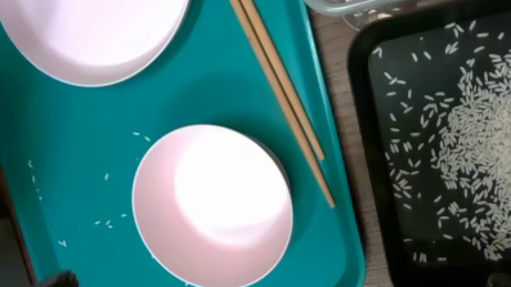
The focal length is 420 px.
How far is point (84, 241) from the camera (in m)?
0.38
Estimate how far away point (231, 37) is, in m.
0.31
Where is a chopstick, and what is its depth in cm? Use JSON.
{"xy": [273, 79], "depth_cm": 30.6}
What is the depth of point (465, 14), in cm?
26.5
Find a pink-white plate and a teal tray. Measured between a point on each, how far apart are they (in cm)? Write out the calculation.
Pink-white plate: at (210, 191), depth ≈ 33.4 cm
Teal tray: at (65, 126), depth ≈ 36.5 cm
Difference in the image plane ≈ 14.3 cm
Depth difference = 36.5 − 33.4 = 3.1 cm
Distance = √(difference in the image plane² + depth difference²) = √(14.3² + 3.1²) = 14.6 cm
